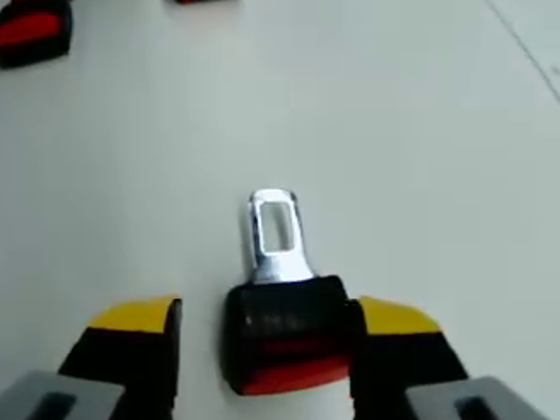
| depth to the surface at <186, 291> | 15.1 centimeters |
| viewer distance to the surface at <403, 45> | 23.6 centimeters |
| the surface at <395, 245> or the surface at <9, 236> in front | The surface at <9, 236> |
| the surface at <292, 294> camera depth | 13.2 centimeters |
| farther one between the surface at <55, 347> and the surface at <263, 4> | The surface at <263, 4> |
